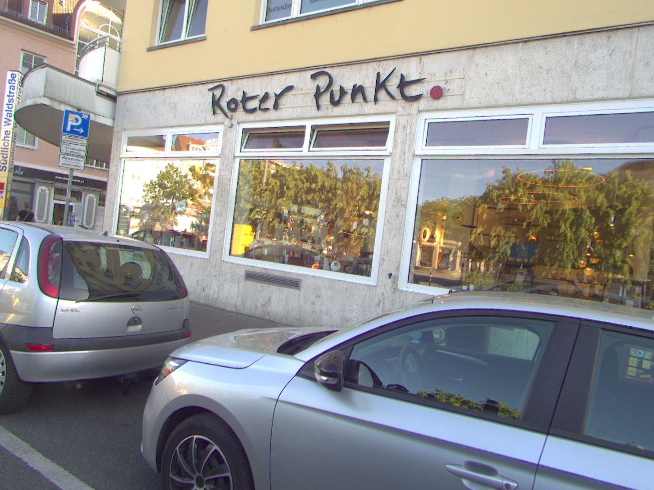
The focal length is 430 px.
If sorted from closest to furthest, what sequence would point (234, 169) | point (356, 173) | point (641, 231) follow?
point (234, 169) → point (641, 231) → point (356, 173)

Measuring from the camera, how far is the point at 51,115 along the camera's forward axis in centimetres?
990

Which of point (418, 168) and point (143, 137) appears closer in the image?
point (418, 168)

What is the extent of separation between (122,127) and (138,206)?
6.05 feet

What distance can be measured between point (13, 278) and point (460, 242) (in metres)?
9.99

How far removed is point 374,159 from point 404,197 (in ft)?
2.68

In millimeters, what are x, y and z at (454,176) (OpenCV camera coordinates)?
(3422, -1777, 11544)

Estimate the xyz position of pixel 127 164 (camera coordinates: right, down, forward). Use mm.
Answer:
(-4764, -1852, 10185)

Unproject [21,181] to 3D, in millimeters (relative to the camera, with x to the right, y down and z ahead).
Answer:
(-16822, -3368, 23387)

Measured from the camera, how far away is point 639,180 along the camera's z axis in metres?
9.35

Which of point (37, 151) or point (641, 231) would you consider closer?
point (641, 231)

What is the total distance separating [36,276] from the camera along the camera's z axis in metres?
3.19

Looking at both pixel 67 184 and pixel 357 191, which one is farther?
pixel 67 184

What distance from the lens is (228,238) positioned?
8243mm

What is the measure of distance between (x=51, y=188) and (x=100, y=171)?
9.01ft

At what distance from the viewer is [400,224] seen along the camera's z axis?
6.45m

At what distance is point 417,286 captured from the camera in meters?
6.32

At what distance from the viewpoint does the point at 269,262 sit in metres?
7.99

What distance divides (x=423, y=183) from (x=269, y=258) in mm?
3758

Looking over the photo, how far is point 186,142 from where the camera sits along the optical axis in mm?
11704

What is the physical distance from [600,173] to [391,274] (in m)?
3.32

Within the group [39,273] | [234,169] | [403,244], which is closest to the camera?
[39,273]

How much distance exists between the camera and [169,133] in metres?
9.30
